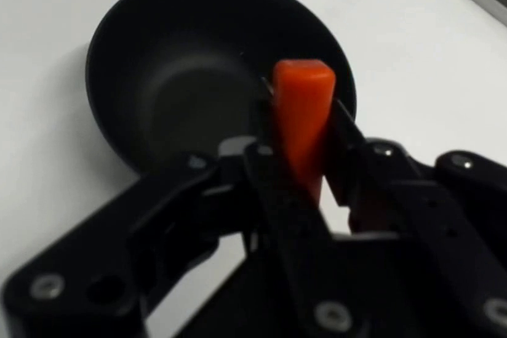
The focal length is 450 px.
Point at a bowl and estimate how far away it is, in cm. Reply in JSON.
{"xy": [194, 110], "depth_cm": 34.7}
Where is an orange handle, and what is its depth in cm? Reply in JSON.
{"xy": [304, 98], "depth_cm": 14.4}
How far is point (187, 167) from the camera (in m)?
0.118
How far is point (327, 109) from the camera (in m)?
0.147
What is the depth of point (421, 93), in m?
0.422
